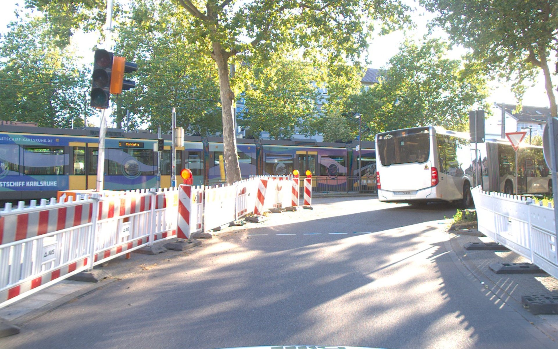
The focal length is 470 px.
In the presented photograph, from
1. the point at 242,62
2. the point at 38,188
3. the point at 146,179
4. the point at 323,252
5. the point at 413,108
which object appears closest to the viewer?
the point at 323,252

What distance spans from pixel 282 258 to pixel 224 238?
8.22ft

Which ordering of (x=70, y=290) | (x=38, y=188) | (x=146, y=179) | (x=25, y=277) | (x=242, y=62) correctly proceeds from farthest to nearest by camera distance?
(x=146, y=179)
(x=38, y=188)
(x=242, y=62)
(x=70, y=290)
(x=25, y=277)

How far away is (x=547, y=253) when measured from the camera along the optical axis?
6823 mm

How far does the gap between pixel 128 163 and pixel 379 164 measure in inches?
484

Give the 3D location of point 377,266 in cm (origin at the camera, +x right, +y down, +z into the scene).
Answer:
(157, 150, 779)

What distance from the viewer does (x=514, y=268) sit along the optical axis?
24.0ft

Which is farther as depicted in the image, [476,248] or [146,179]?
[146,179]

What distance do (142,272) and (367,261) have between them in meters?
3.84

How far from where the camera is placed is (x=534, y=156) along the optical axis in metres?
30.6

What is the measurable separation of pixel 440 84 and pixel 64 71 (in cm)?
4182

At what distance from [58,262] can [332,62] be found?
11.6 meters

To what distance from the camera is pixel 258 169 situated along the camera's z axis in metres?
27.5

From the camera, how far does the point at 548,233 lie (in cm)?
674

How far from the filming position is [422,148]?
1730 cm

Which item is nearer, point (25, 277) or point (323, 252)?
point (25, 277)

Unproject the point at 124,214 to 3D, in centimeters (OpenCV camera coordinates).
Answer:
(-249, 64, 734)

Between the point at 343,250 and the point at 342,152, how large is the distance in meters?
21.1

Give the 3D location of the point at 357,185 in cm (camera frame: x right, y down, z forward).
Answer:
(487, 88, 3079)

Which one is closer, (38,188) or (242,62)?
(242,62)

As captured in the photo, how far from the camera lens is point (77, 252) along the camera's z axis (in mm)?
6038

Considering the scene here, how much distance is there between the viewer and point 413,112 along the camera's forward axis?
169 ft

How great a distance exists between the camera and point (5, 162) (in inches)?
777
